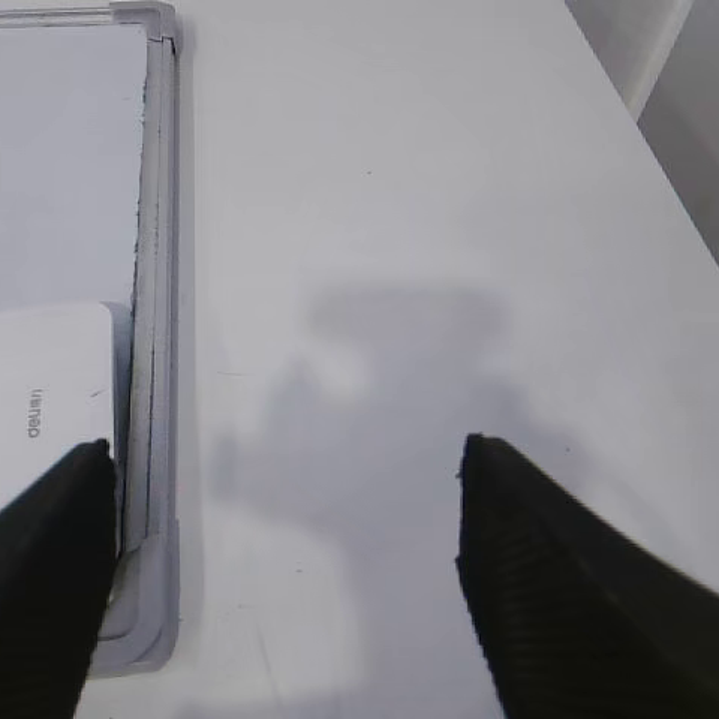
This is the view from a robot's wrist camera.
With respect to the gripper tips, the lateral displacement of the eraser at column 27, row 418 is 99 millimeters to the left.
The camera is separated from the eraser at column 27, row 418 by 292 millimeters.
